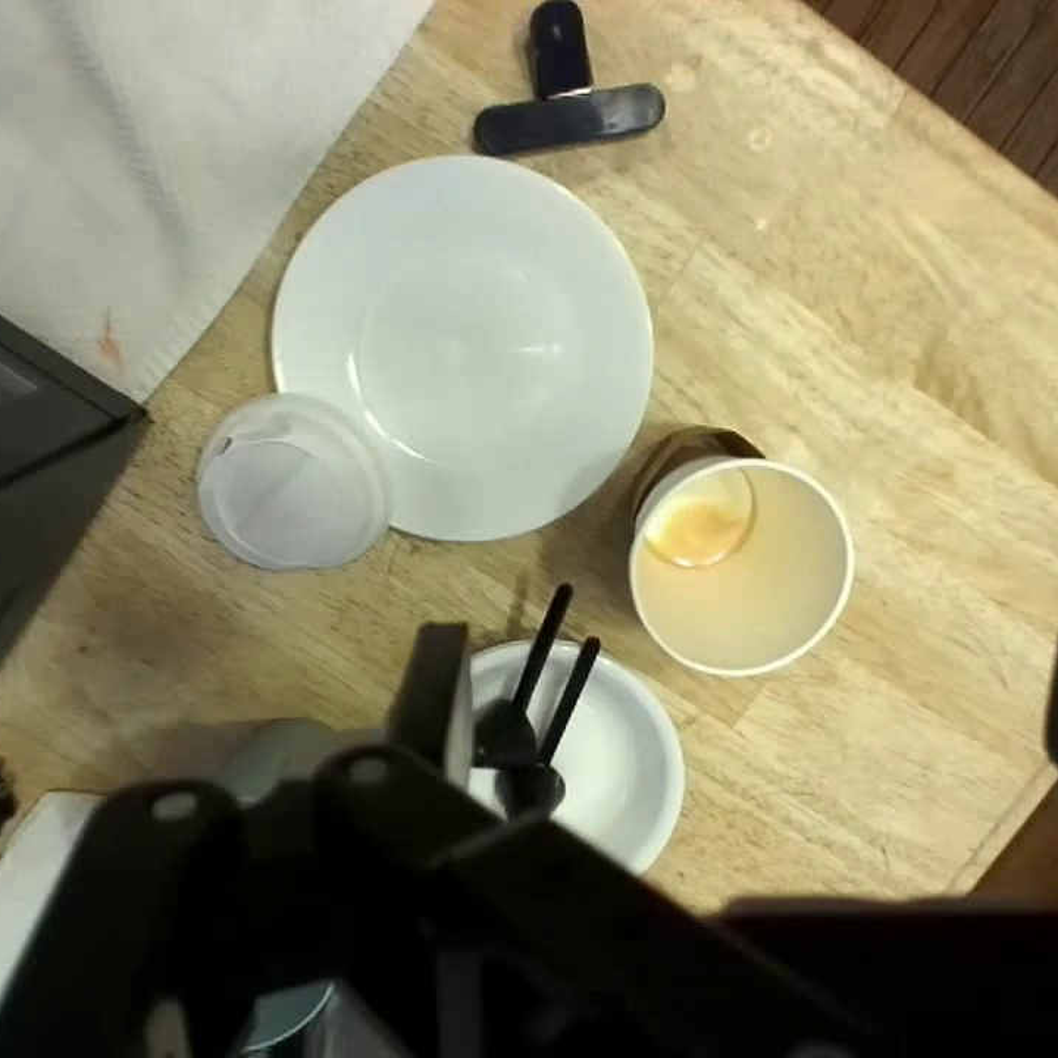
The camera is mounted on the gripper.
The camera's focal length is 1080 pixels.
[request] Approaching the white lid at (290, 475) to sweep it apart from the cup at (739, 563): come at it from the right or left, in camera terms?
[reply] right
[request] If you guide a person sharing the camera's view toward the white lid at (290, 475) by clock directions, with 12 straight ahead, is it closer to 9 o'clock or 3 o'clock?
[reply] 9 o'clock
[request] Which side, left or right, should the arm veer to deliberately nudge the cup at (739, 563)?
[reply] right
